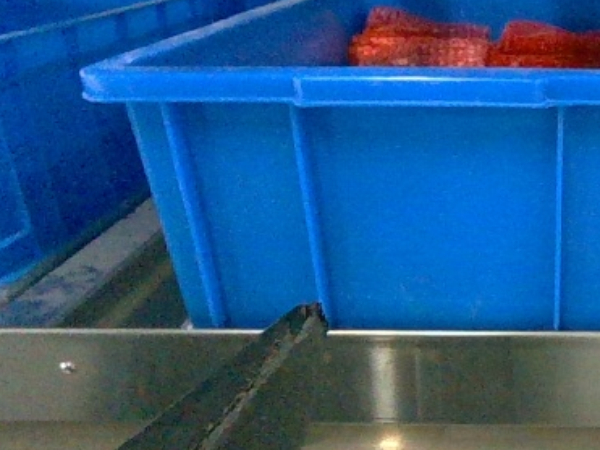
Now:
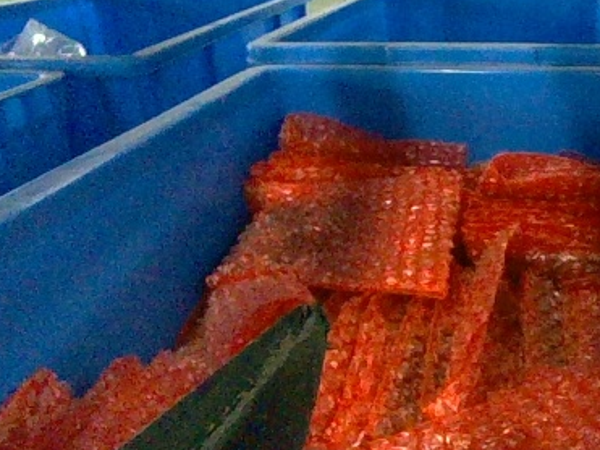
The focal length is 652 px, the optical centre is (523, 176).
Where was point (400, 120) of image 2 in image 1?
[443, 15]
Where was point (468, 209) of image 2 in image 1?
[492, 56]
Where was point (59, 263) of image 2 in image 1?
[281, 44]
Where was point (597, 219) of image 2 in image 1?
[572, 61]
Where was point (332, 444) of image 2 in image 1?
hidden
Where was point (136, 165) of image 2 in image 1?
[304, 10]
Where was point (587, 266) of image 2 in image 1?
hidden
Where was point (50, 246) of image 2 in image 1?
[278, 34]
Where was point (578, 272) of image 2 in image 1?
hidden
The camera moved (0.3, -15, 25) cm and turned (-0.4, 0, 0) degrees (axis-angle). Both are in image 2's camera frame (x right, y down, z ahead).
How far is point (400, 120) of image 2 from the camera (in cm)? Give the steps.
In image 1: (443, 15)
Lens distortion: small
With the camera's turn undone = (443, 15) rotated by (0.4, 0, 0) degrees = (443, 10)
Disparity in y = 10 - 120 = -110 px
Pixels from centre = 10 - 176 = -166 px
Depth = (focal length * move down - pixels from centre * move ahead) / disparity = (652 * (-15) - (-166) * 25) / (-110) = (-9780 - (-4150)) / (-110) = -5630 / (-110) = 51.2 cm
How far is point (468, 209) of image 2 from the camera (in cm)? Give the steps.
In image 1: (492, 56)
Lens distortion: small
With the camera's turn undone = (492, 56) rotated by (0.4, 0, 0) degrees = (492, 51)
Disparity in y = 51 - 209 = -158 px
Pixels from centre = 51 - 176 = -125 px
Depth = (focal length * move down - pixels from centre * move ahead) / disparity = (652 * (-15) - (-125) * 25) / (-158) = (-9780 - (-3125)) / (-158) = -6655 / (-158) = 42.1 cm
